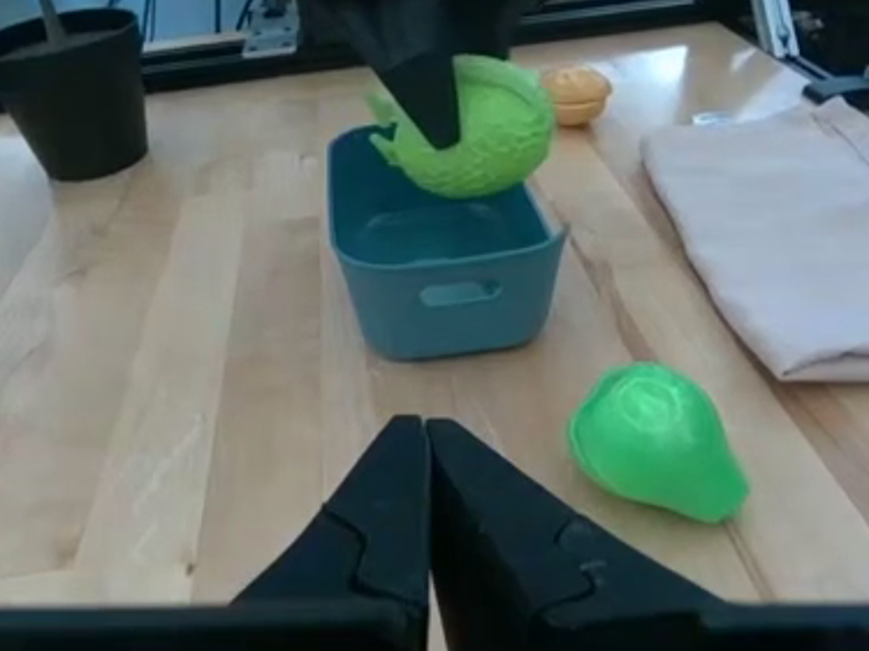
Prompt: Should you shift left or right to be lined up with the beige cloth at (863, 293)?
Response: right

Prompt: What is the projected distance from the fingertips to the beige cloth along the approach direction?
Response: 21.8cm

